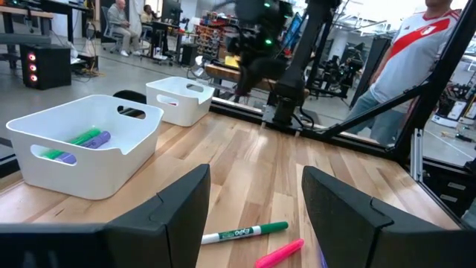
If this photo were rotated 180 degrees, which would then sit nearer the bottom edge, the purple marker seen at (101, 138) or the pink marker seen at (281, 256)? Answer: the purple marker
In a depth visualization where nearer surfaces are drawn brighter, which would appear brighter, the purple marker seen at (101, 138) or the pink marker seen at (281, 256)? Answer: the pink marker
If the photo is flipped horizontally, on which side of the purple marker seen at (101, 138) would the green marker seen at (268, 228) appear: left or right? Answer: left
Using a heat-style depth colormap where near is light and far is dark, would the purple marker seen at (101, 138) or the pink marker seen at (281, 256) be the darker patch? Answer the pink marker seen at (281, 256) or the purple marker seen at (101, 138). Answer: the purple marker
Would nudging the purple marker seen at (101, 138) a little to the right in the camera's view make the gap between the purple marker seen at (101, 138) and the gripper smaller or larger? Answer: smaller
